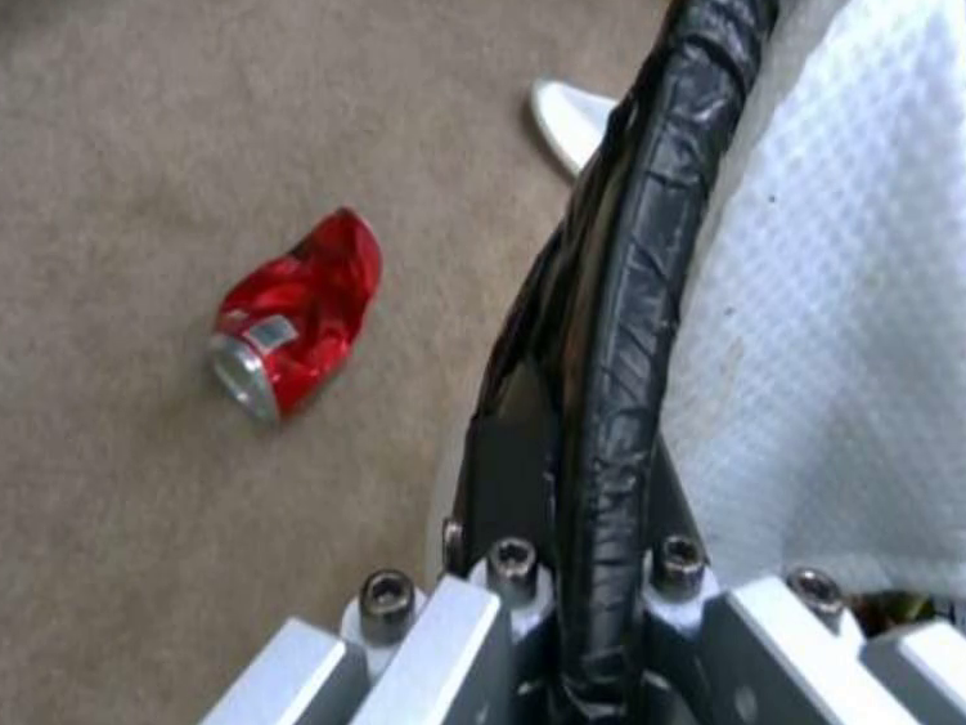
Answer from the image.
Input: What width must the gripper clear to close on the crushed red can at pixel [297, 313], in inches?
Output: ~3.1 inches
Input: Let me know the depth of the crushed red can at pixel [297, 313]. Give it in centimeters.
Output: ~40.4 centimeters
